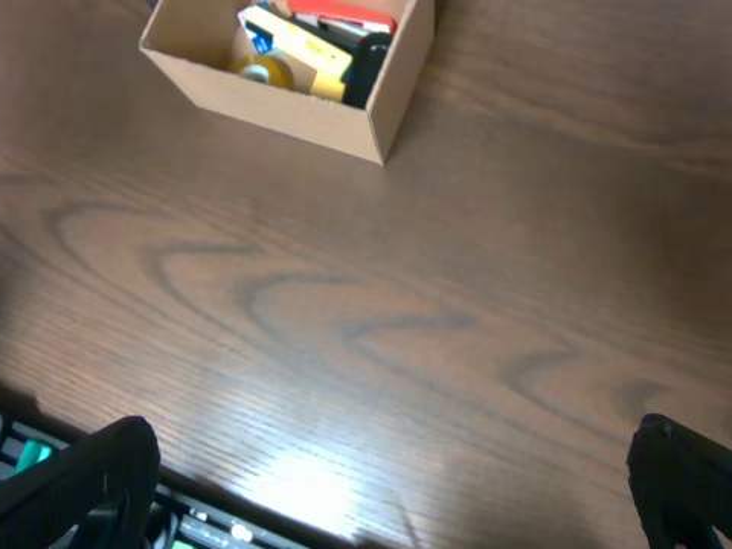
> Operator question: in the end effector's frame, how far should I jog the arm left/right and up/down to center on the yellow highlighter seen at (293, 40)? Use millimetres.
85 mm to the left and 77 mm up
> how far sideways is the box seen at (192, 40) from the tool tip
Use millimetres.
170 mm to the left
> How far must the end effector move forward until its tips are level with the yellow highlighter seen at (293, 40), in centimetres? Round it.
approx. 41 cm
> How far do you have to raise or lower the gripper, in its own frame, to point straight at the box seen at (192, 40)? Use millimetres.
77 mm up
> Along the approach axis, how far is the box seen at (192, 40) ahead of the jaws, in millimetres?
approx. 399 mm
